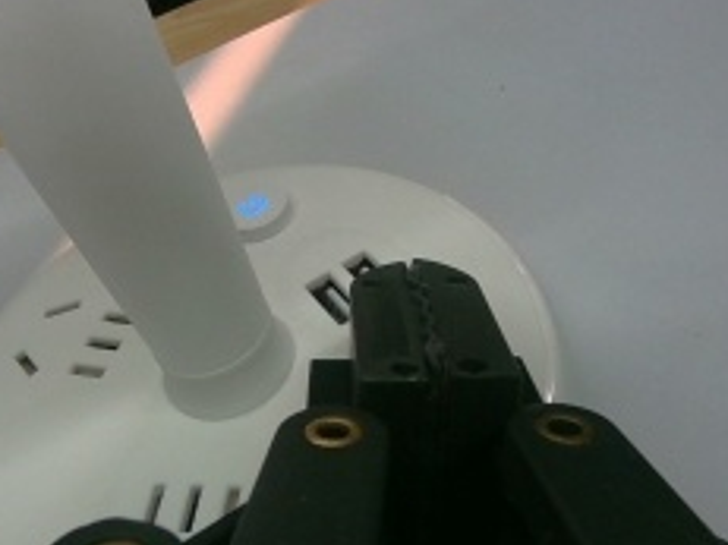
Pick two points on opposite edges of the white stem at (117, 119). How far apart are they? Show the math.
Actual size ≈ 2.1 cm
Opposite edges: (29, 180), (175, 80)
Apparent size = √((175 - 29)² + (180 - 80)²) = 177 px
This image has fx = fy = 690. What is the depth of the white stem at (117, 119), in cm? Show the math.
Distance from the camera = focal length · actual size / apparent size = 690 · 2.1 / 177 = 8.2 cm
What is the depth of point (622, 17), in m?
0.23
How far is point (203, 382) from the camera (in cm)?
11.4
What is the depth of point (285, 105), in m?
0.23
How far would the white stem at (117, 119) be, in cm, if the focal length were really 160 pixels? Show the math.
Distance from the camera = focal length · actual size / apparent size = 160 · 2.1 / 177 = 1.9 cm
